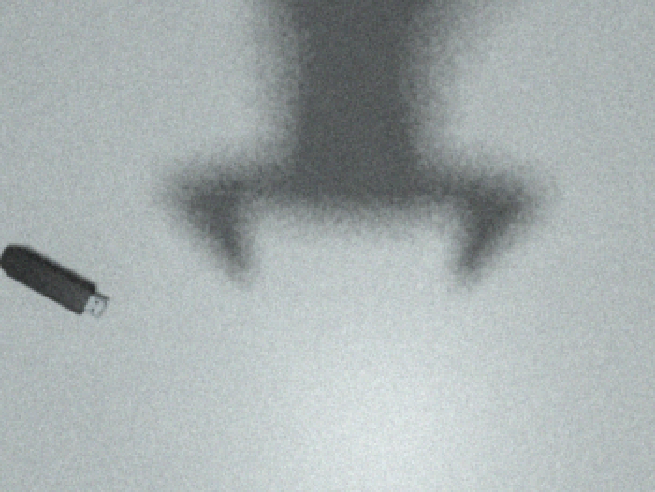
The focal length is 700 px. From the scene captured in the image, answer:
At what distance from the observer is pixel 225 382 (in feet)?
0.94

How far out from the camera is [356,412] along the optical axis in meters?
0.28

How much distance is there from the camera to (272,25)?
28.6 centimetres

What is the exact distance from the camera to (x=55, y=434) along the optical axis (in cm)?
29.2

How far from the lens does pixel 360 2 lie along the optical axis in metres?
0.28

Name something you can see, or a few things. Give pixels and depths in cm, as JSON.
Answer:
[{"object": "plug", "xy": [51, 281], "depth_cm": 28.7}]
